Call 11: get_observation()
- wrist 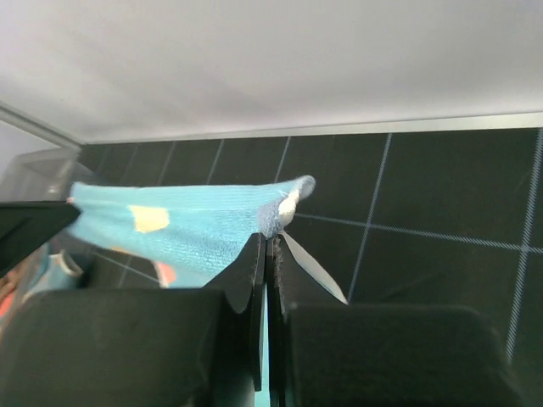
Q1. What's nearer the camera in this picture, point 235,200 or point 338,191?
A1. point 235,200

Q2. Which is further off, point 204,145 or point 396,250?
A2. point 204,145

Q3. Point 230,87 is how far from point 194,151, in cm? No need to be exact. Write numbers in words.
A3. fourteen centimetres

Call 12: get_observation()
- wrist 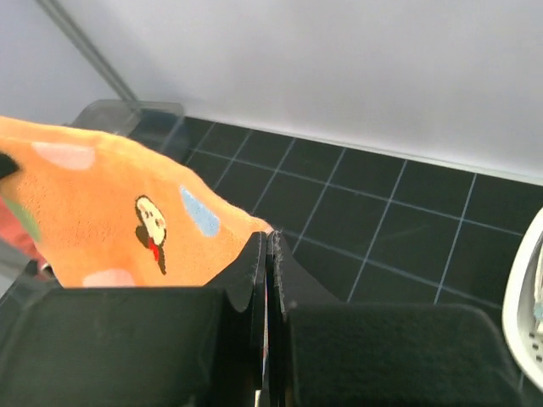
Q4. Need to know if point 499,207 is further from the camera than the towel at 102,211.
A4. yes

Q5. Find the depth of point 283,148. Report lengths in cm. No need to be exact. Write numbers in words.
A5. sixty-five centimetres

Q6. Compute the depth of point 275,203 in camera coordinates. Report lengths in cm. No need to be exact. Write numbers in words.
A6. fifty-nine centimetres

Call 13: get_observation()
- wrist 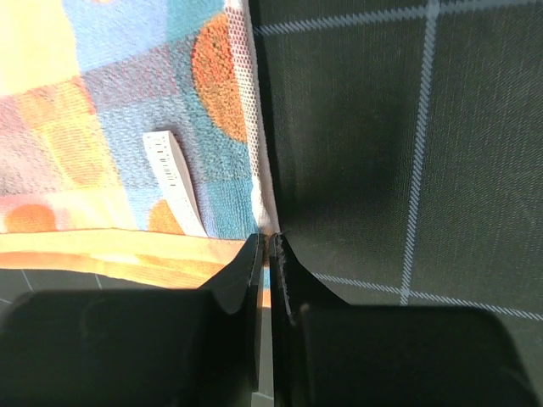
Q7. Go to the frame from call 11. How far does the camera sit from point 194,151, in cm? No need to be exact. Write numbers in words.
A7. forty-five centimetres

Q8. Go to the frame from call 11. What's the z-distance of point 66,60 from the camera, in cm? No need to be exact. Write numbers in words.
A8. thirty-eight centimetres

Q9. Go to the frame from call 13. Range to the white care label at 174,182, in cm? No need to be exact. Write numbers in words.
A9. sixteen centimetres

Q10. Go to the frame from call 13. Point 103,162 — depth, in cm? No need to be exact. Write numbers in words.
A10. eighteen centimetres

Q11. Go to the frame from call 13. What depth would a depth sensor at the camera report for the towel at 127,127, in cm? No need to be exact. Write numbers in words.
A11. sixteen centimetres

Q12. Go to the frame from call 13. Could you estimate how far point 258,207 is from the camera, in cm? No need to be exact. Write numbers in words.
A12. fifteen centimetres

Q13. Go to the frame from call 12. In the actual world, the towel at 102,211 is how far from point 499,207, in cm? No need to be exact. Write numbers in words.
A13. fifty centimetres

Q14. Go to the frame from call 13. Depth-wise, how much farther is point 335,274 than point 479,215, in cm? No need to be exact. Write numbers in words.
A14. four centimetres

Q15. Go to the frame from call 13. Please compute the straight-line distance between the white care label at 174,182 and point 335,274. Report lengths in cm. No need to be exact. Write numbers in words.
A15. nine centimetres

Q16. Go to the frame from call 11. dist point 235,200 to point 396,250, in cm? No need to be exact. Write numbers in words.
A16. thirteen centimetres

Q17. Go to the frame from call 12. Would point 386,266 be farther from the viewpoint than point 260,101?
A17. no

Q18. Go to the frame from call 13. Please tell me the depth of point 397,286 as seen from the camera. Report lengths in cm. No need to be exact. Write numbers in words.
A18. fifteen centimetres

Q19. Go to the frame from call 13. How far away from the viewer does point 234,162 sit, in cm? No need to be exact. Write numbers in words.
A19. fourteen centimetres

